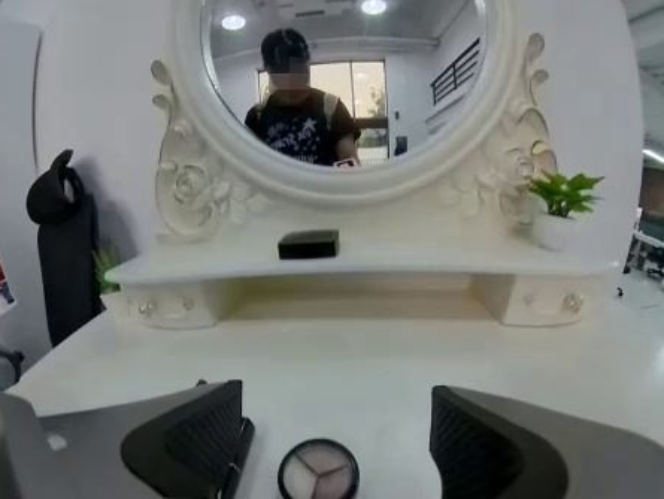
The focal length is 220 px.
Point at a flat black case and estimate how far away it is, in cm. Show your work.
Position in the image: (308, 244)
Edge pixels: (278, 244), (339, 244)
Span in the image = 339 - 278 = 61 px
Actual span: about 6.6 cm
Distance = focal length * actual span / span in the image = 220 * 6.6 / 61 = 23.8 cm
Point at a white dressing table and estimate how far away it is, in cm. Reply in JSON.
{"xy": [358, 350], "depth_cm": 23.6}
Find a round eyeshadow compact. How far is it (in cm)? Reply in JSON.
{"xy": [318, 475], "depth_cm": 10.8}
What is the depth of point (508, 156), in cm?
25.0
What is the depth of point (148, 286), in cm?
24.9
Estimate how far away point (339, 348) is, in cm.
24.0
